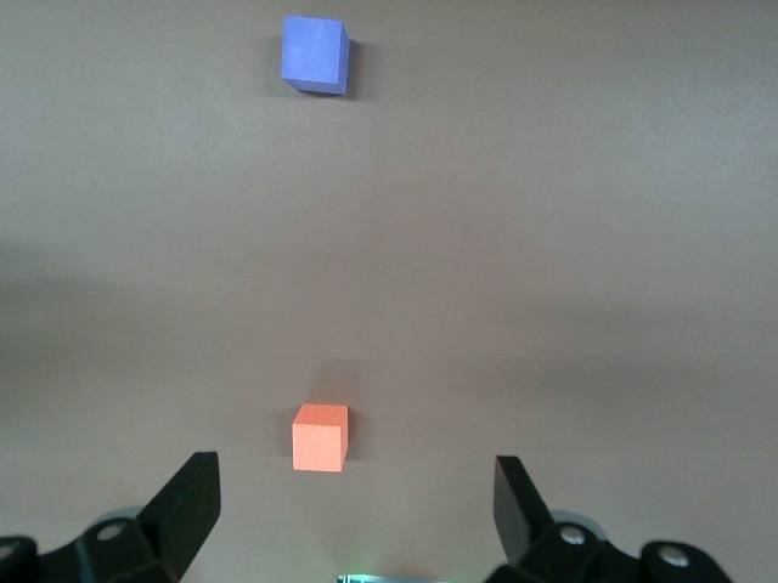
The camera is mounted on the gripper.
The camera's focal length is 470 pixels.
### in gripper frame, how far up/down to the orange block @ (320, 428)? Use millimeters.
152 mm down.

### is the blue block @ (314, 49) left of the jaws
Yep.

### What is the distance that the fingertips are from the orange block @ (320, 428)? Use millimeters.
432 mm.

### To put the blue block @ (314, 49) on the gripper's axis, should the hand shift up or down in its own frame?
Up.

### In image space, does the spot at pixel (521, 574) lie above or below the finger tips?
Below.

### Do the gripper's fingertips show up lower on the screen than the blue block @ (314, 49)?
Yep.

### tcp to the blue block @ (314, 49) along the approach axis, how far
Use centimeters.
34.9 cm.

